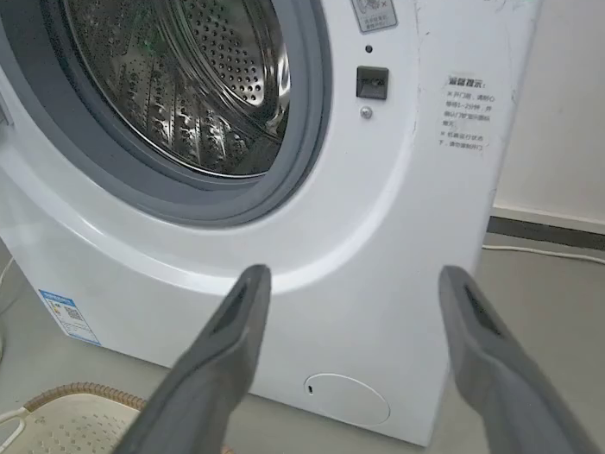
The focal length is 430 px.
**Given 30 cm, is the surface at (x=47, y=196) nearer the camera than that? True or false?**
false

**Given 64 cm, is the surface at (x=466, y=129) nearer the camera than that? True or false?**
true

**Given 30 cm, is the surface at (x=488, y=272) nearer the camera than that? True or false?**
false

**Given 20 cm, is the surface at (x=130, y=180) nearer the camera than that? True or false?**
false

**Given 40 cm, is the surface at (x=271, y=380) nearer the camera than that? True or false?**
false

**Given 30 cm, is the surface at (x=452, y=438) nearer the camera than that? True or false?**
false

